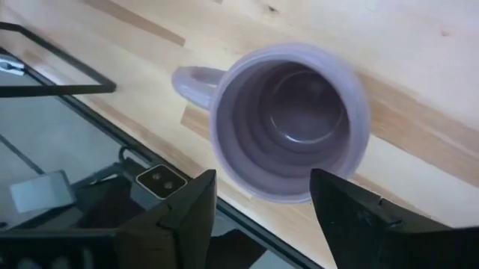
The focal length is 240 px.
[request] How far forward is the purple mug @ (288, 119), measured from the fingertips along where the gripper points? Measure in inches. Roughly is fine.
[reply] It's 4 in.
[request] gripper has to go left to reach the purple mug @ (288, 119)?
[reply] No
